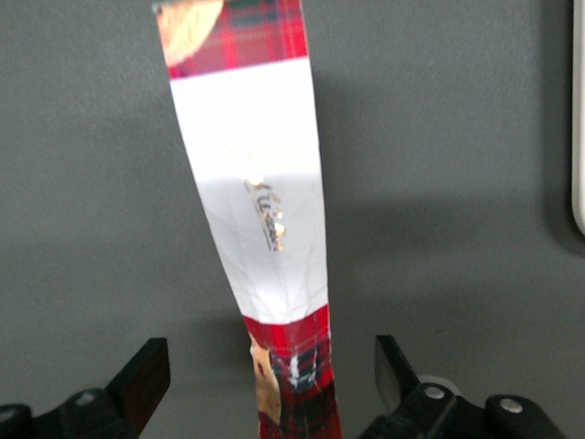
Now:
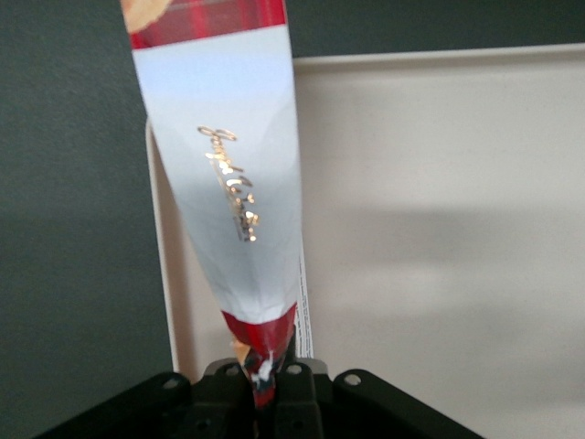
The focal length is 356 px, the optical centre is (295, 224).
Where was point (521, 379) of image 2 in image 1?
out of view
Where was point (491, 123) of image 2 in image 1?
out of view
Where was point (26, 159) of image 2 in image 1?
out of view
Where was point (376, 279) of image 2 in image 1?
out of view
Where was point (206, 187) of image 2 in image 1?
moved
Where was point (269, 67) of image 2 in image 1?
moved
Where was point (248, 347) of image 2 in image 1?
on the gripper
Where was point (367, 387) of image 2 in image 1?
on the gripper
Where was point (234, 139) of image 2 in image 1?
moved
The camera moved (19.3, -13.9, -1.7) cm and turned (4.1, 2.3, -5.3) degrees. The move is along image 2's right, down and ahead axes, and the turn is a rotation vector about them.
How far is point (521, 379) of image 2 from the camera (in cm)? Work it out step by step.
Same point in image 1: out of view, so can't triangulate
Estimated depth ≈ 20.8 cm
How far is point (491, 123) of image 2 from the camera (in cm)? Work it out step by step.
Same point in image 1: out of view, so can't triangulate
Estimated depth ≈ 18.6 cm
